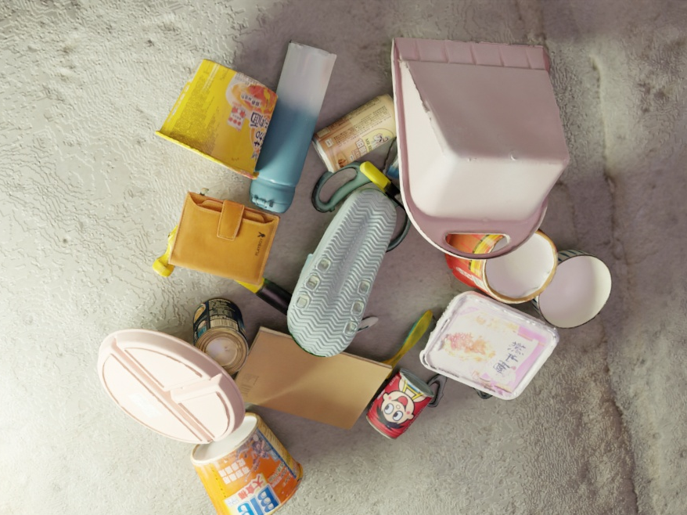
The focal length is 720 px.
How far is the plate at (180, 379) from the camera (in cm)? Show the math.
Edge pixels: (98, 350), (242, 421)
Real size ≈ 22.7 cm
Size in pixels = √((242 - 98)² + (421 - 350)²) = 161 px
Depth = focal length × real size / size in pixels = 720 × 22.7 / 161 = 101.5 cm
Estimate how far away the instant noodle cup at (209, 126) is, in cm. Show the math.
Edge pixels: (156, 130), (256, 177)
Real size ≈ 13.9 cm
Size in pixels = √((256 - 156)² + (177 - 130)²) = 110 px
Depth = focal length × real size / size in pixels = 720 × 13.9 / 110 = 91.0 cm
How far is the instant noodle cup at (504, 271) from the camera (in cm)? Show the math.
Edge pixels: (447, 264), (558, 257)
Real size ≈ 15.8 cm
Size in pixels = √((558 - 447)² + (264 - 257)²) = 111 px
Depth = focal length × real size / size in pixels = 720 × 15.8 / 111 = 102.5 cm
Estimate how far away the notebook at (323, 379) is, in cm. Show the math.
Edge pixels: (244, 362), (371, 400)
Real size ≈ 20.0 cm
Size in pixels = √((371 - 244)² + (400 - 362)²) = 133 px
Depth = focal length × real size / size in pixels = 720 × 20.0 / 133 = 108.3 cm
